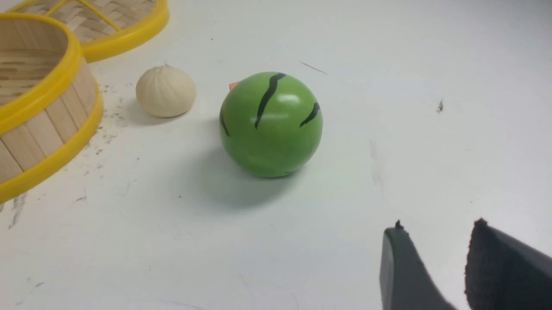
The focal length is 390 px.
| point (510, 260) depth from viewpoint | 3.5 inches |
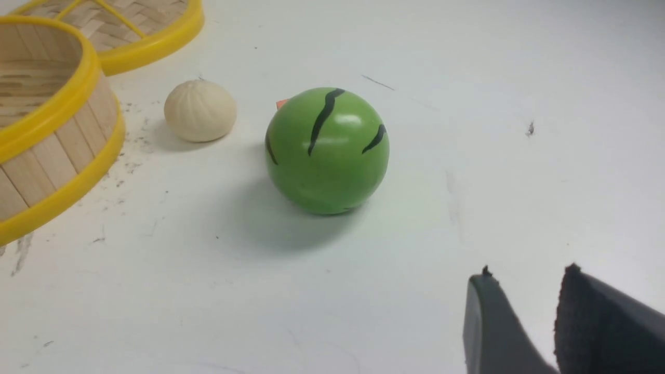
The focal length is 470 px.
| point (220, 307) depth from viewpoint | 9.9 inches |
